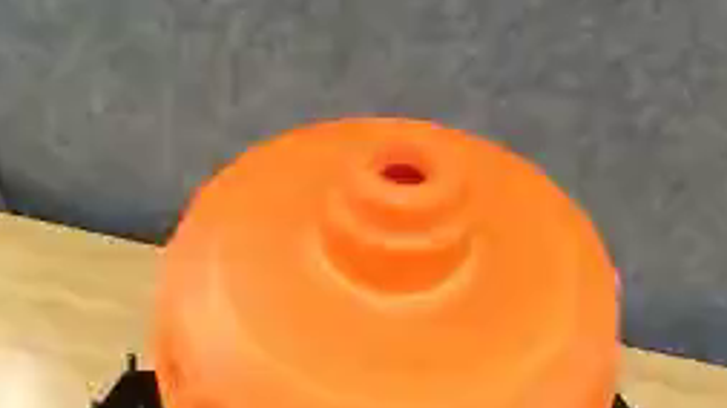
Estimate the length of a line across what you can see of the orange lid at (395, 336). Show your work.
True size ≈ 6.5 cm
Opposite edges: (153, 336), (616, 336)
Size in the image = 616 - 153 = 463 px
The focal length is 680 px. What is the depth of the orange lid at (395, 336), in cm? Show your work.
Distance = focal length * true size / size in the image = 680 * 6.5 / 463 = 9.5 cm
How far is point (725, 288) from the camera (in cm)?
32.1
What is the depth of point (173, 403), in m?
0.09
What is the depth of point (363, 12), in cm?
26.7
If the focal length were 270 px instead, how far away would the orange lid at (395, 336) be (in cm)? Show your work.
Distance = focal length * true size / size in the image = 270 * 6.5 / 463 = 3.8 cm
